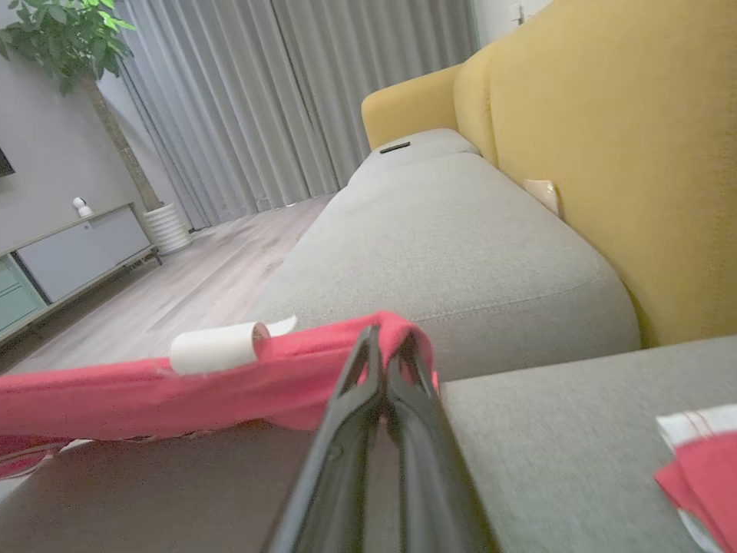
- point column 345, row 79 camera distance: 3.35 m
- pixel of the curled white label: column 213, row 348
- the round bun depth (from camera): no round bun in view
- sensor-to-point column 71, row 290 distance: 2.20 m
